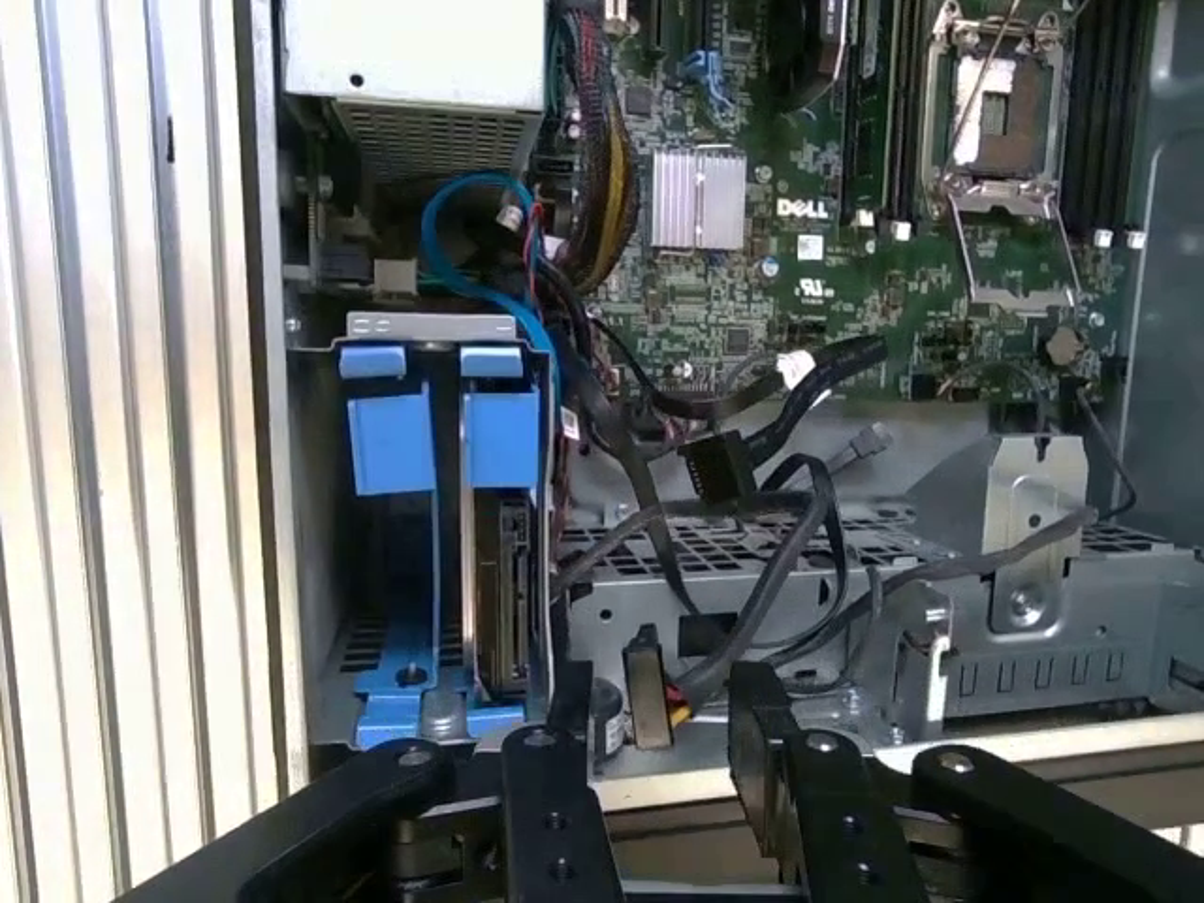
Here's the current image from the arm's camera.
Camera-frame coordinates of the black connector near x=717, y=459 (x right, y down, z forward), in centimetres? (2.4, 0.0, 15.6)
